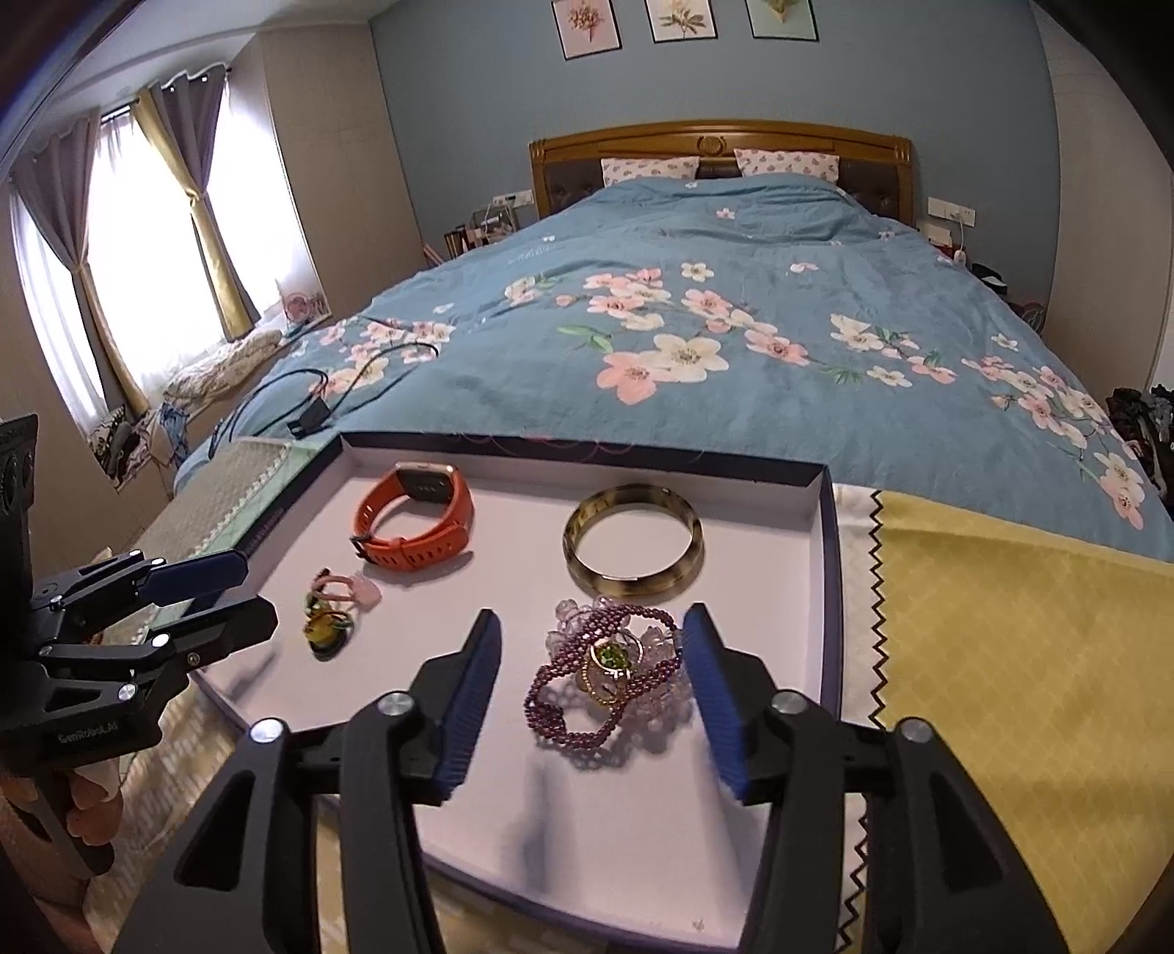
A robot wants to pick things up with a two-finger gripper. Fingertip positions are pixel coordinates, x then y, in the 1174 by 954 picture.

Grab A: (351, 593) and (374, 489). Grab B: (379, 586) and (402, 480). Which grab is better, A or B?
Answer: B

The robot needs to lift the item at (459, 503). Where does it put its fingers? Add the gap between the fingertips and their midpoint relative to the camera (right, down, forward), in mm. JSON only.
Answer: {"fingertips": [[348, 547], [485, 529]], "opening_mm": 84, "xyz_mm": [-92, 16, 220]}

